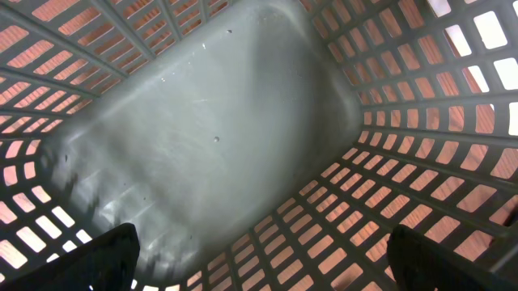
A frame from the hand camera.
Prompt: how far to the grey basket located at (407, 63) from the fingertips
Tell me briefly.
Response: Close to 24.5 centimetres.

